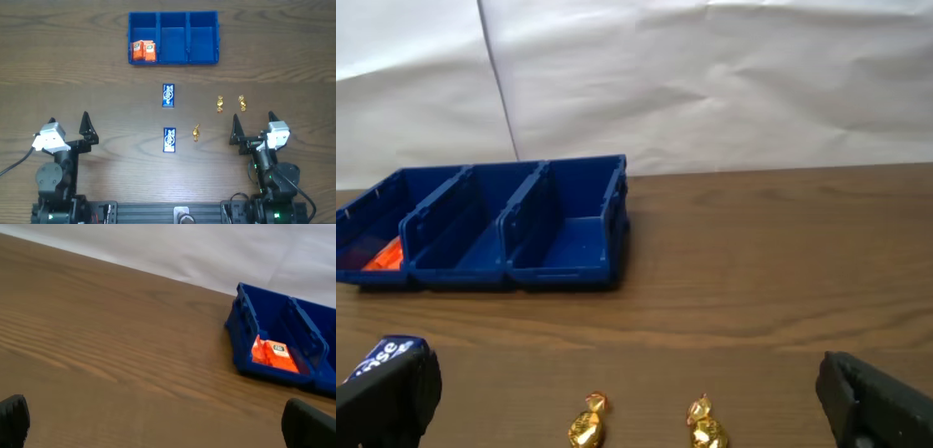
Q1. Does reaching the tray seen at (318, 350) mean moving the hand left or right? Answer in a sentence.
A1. To bring the tool in line with the tray seen at (318, 350), nudge it right.

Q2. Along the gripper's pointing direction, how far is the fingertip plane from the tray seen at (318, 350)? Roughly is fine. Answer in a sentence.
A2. The axial distance from the jaws to the tray seen at (318, 350) is 24 cm.

